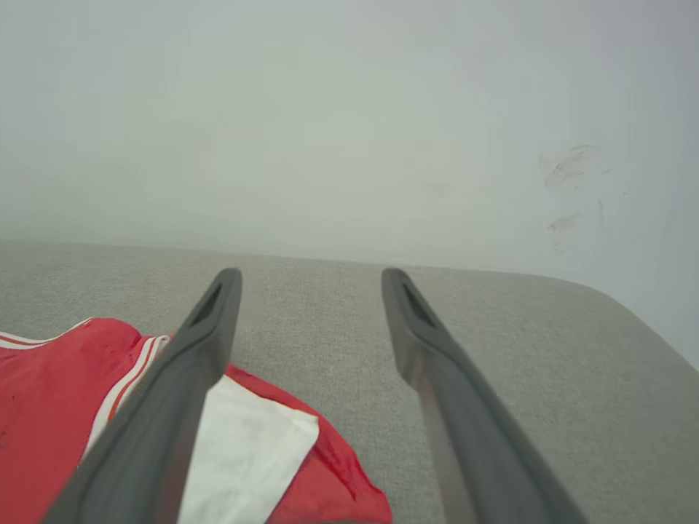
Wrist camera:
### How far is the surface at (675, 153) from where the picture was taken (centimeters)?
56.3 cm.

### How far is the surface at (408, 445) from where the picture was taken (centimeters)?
24.1 cm.

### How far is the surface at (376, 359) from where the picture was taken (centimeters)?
30.4 cm.

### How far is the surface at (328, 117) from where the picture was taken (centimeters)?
55.4 cm.

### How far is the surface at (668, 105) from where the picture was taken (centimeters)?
53.5 cm.

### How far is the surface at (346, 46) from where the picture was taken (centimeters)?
51.2 cm.

